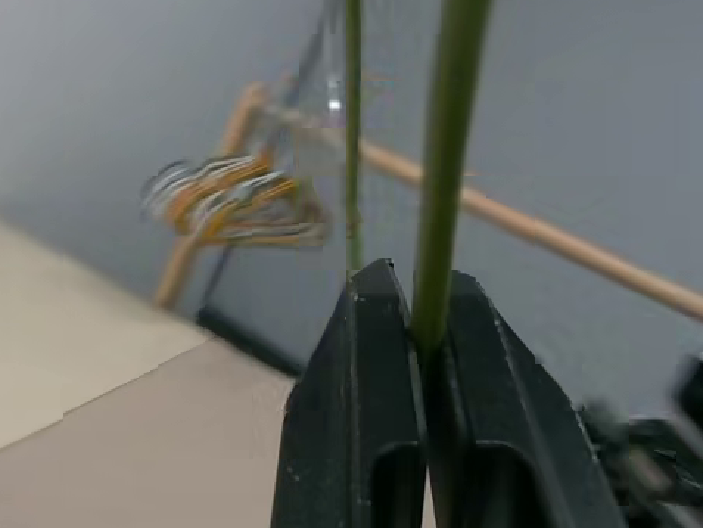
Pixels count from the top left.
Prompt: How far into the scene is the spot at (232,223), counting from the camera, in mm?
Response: 682 mm

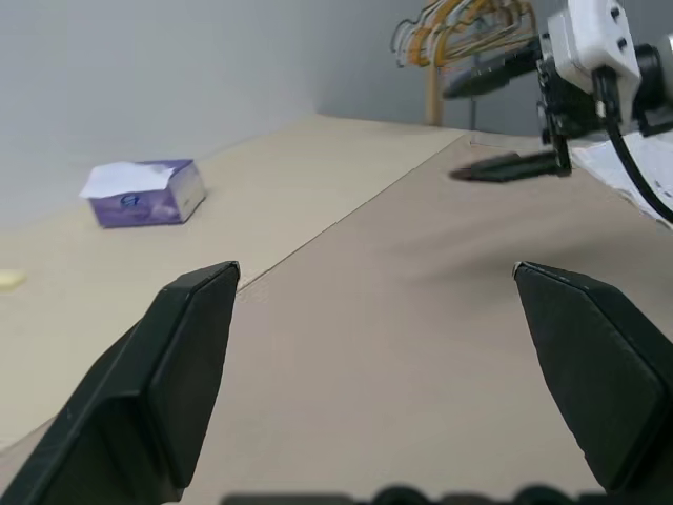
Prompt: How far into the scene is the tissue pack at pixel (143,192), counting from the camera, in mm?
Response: 492 mm

